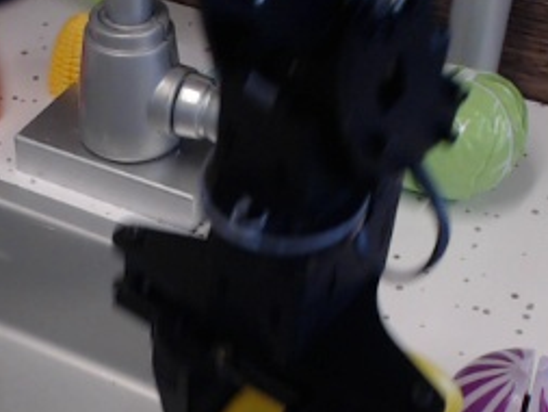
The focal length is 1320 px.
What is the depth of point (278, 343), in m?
0.331
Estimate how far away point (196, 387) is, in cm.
37.2
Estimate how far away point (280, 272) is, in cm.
31.2
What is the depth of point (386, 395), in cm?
32.8
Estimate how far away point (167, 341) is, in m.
0.359
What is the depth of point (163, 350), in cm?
36.2
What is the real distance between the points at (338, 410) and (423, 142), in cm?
7.8
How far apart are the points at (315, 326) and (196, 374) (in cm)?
4.7
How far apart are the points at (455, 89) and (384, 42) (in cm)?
4.2
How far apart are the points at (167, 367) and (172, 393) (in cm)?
1.1
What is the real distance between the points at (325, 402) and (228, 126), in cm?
8.4
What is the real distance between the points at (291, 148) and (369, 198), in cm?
2.3
